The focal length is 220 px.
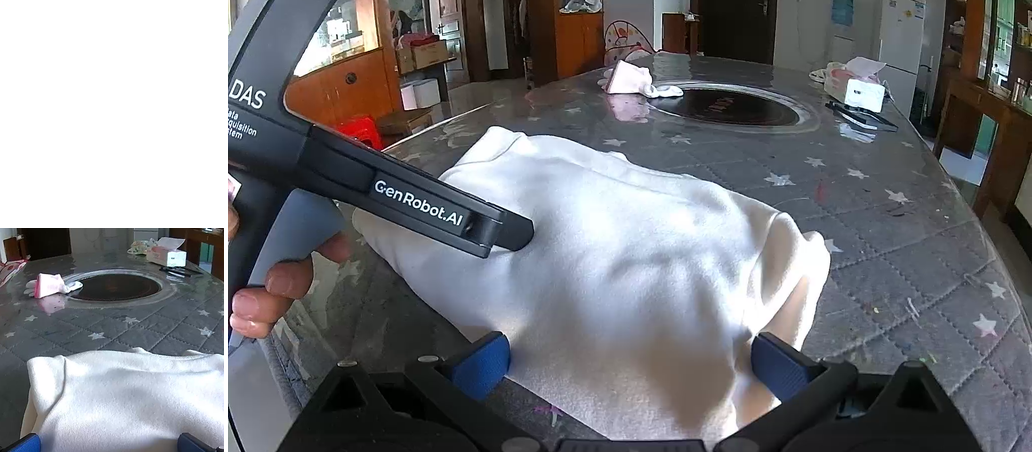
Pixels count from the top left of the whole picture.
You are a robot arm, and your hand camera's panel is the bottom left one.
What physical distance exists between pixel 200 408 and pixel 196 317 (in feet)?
0.755

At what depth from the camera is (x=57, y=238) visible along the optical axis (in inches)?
156.10

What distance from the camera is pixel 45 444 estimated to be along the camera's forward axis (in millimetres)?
131

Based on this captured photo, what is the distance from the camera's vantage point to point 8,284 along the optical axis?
629mm

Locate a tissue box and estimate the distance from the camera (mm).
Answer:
(167, 256), 647 mm

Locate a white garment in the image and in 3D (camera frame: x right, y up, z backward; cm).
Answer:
[151,406], at (3.1, -5.1, -15.9)

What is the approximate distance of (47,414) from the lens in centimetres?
14.9

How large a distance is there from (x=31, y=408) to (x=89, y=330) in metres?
0.168

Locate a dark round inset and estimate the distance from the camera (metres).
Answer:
(116,287), 0.503 metres

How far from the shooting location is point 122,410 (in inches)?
6.24

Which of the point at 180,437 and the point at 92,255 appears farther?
the point at 92,255

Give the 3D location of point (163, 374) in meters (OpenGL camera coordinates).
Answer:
(0.047, -0.030, -0.188)

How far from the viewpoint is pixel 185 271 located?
62.5 centimetres

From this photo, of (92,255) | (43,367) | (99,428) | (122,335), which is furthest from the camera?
(92,255)

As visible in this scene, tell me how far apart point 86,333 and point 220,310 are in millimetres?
267

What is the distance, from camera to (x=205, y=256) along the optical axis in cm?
376.8

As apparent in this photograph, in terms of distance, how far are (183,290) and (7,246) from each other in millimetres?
3810

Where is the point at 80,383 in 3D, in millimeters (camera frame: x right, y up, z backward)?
(-28, -38, -184)

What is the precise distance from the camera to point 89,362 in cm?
20.3

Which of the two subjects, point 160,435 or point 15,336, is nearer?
point 160,435
